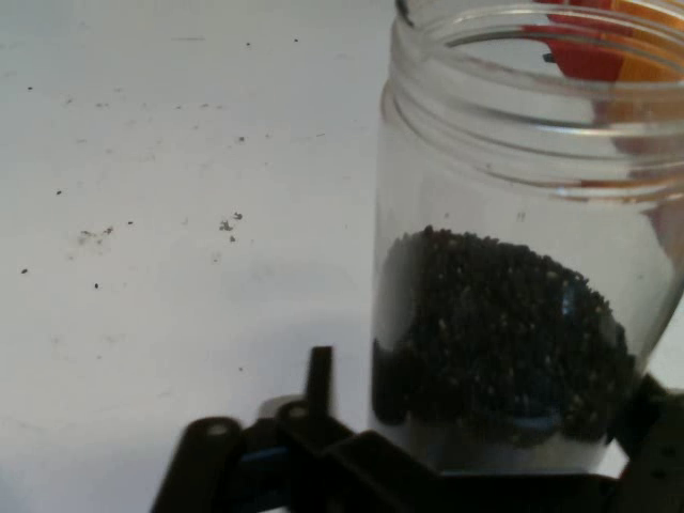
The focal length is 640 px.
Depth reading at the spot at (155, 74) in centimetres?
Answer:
51 cm
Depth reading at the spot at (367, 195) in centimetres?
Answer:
38 cm
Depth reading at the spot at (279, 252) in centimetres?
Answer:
34 cm
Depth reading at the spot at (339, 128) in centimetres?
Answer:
44 cm
